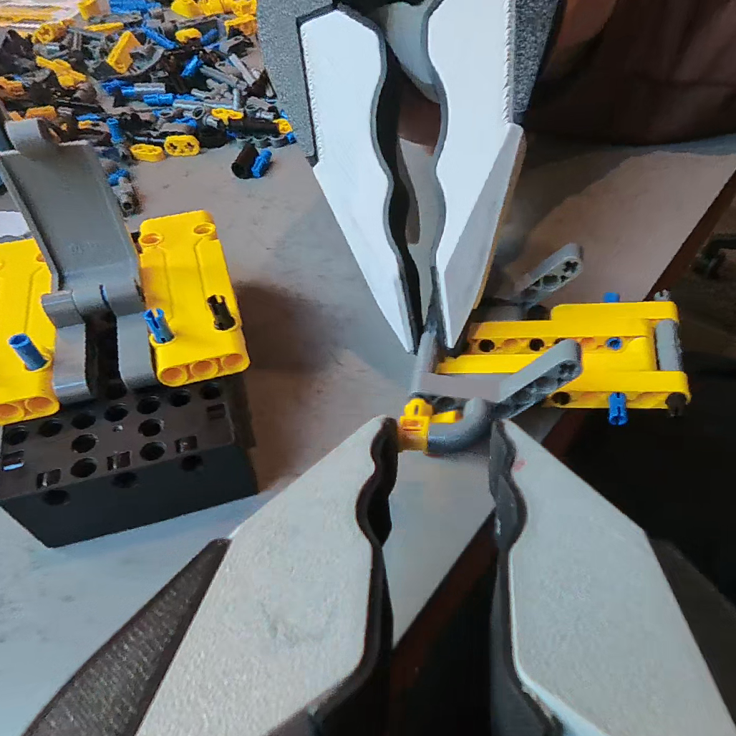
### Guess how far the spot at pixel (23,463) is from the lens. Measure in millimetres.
About 154mm.

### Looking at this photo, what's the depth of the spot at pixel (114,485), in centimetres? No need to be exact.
About 15cm.

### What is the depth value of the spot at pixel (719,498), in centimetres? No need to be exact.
About 24cm.

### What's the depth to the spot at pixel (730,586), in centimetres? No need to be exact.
About 21cm.

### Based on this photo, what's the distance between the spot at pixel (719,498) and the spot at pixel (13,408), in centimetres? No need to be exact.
About 26cm.

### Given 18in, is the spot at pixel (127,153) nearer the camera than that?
Yes.

